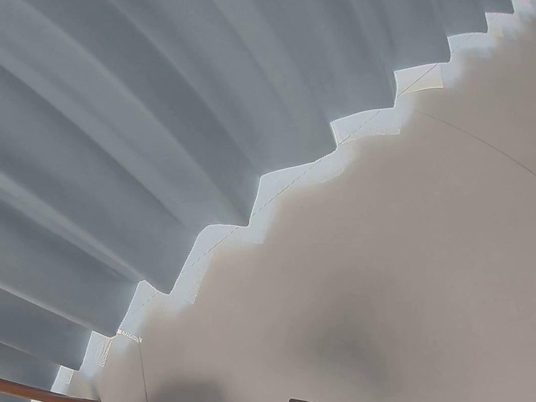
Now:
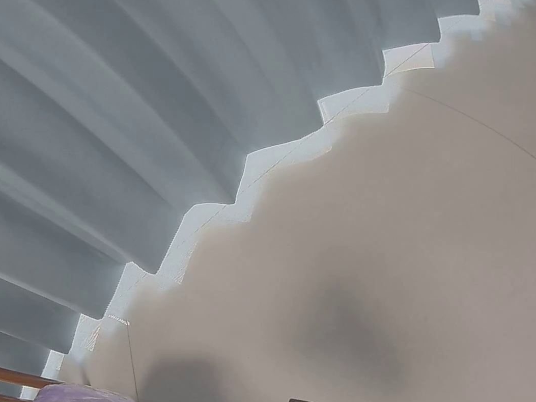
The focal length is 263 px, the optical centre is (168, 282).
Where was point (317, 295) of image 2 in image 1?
[329, 319]
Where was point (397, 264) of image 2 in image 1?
[408, 288]
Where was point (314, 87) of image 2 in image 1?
[327, 109]
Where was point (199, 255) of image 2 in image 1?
[211, 275]
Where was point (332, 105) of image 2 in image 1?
[344, 127]
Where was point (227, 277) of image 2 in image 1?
[240, 299]
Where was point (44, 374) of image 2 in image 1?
[54, 388]
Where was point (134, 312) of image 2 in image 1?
[146, 329]
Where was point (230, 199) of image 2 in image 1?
[244, 221]
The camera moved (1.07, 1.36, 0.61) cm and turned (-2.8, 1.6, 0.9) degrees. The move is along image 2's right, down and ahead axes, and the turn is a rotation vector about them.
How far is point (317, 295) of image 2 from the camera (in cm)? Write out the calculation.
Same point in image 1: (329, 319)
Lens distortion: too large to triangulate
Depth ≈ 33.8 cm
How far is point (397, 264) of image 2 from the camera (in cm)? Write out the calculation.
Same point in image 1: (408, 288)
Lens distortion: too large to triangulate
Depth ≈ 26.9 cm
